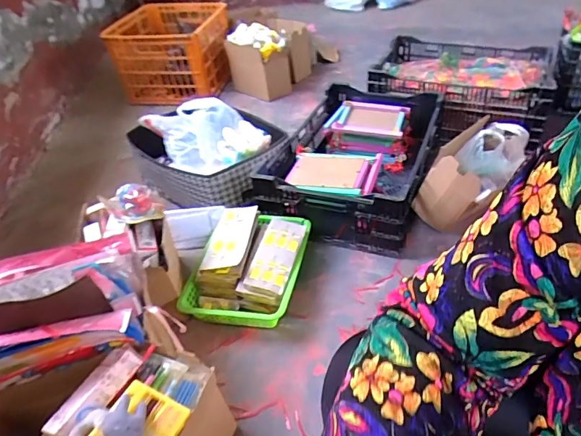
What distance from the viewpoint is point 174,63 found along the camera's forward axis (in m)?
2.010

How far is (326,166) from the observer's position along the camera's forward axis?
3.706 feet

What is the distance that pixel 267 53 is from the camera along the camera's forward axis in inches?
72.60

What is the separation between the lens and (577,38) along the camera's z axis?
142.9 centimetres

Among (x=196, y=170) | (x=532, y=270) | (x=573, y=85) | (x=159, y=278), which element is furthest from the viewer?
(x=573, y=85)

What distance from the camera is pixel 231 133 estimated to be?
1.297 m

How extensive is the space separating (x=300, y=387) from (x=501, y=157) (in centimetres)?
72.2

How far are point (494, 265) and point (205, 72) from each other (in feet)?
6.526

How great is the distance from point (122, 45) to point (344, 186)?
1.447 metres

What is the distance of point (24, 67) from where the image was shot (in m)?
1.797

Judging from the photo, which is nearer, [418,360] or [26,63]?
[418,360]

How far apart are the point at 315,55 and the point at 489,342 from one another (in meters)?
2.314

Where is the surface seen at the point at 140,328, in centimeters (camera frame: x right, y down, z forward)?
(-23.3, 17.6, 70.4)

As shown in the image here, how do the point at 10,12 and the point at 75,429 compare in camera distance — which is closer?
the point at 75,429

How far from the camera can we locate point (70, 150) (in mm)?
1807

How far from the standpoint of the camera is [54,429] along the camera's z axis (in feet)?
1.929

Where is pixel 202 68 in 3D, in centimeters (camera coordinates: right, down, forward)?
(-39.1, -68.3, 201.6)

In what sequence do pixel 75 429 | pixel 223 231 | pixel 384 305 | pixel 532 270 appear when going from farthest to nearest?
pixel 223 231, pixel 75 429, pixel 384 305, pixel 532 270

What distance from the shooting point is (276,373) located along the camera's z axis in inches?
34.38

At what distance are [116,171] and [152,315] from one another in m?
1.056

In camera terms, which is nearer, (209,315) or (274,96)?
(209,315)

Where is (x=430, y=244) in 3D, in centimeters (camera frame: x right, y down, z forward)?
(38.3, 7.3, 111.2)

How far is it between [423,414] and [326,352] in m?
0.674
